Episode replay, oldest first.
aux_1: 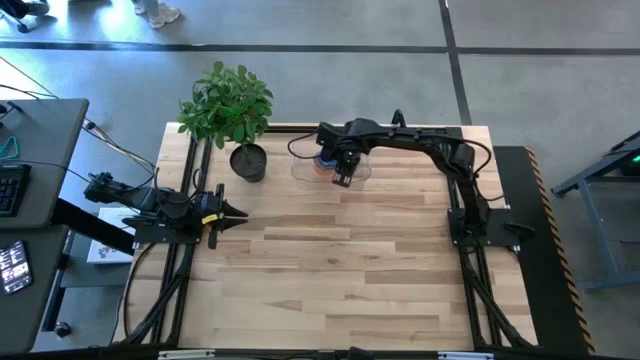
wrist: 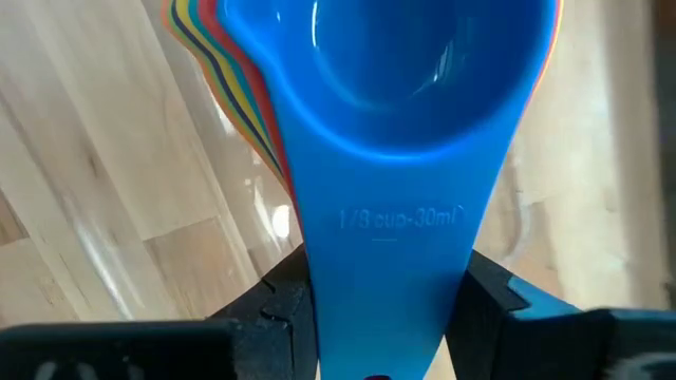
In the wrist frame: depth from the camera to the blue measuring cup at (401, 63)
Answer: The camera is 6.5cm from the blue measuring cup at (401, 63).
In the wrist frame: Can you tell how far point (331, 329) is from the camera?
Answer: 8.4cm or so.
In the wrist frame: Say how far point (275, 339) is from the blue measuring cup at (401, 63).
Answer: approx 5.3cm
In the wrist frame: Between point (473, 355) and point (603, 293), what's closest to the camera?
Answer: That would be point (473, 355).
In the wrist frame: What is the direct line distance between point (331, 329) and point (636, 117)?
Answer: Roughly 20.5cm in a straight line.
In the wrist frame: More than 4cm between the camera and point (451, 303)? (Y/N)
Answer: Y.
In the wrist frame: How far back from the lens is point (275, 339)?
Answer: The depth is 5.0cm.
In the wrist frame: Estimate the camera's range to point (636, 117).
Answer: Roughly 18.4cm from the viewpoint.
